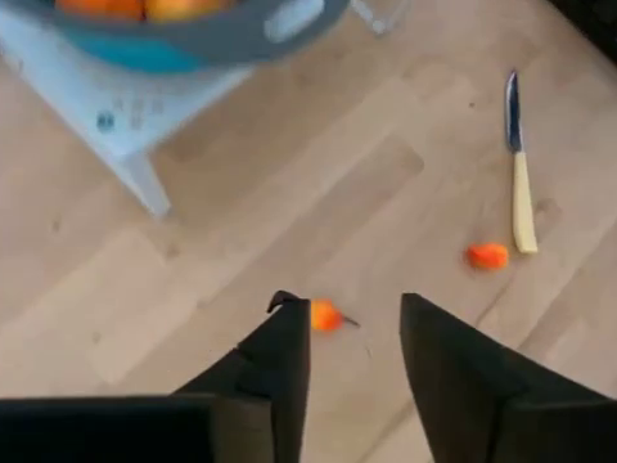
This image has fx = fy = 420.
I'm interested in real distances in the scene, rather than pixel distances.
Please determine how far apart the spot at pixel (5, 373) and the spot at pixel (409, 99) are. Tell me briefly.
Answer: I get 44.1 cm.
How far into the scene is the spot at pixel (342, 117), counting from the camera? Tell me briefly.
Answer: Roughly 42.4 cm from the viewpoint.
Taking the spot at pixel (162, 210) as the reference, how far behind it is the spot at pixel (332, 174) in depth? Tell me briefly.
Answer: Just about 5.3 cm.
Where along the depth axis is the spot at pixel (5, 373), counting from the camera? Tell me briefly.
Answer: 32.1 cm, roughly.
